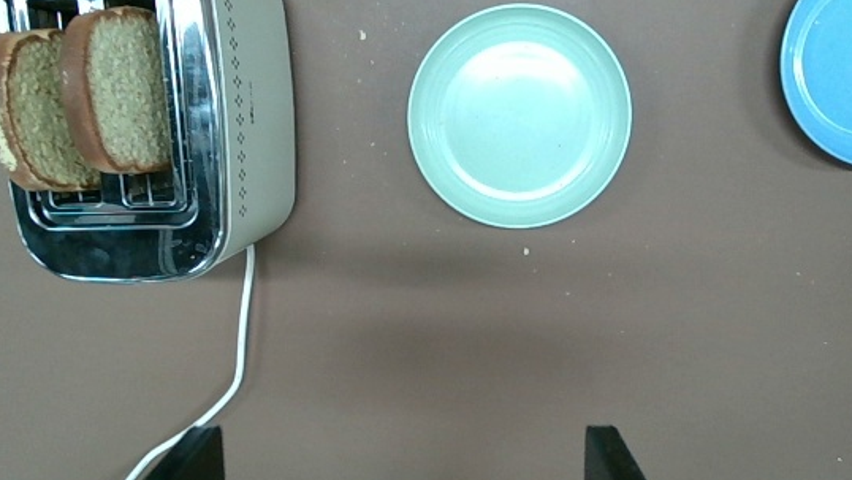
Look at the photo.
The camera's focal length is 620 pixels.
Measure the width of the plate at 520,100 from the image.
[A] 350 mm
[B] 199 mm
[C] 617 mm
[D] 113 mm
B
Let me check the distance from the bread slice at 19,68 to the plate at 520,100.
[A] 53 mm
[B] 380 mm
[C] 103 mm
[D] 198 mm
B
depth check: the bread slice at 19,68 vs the plate at 520,100, which is farther
[A] the plate
[B] the bread slice
A
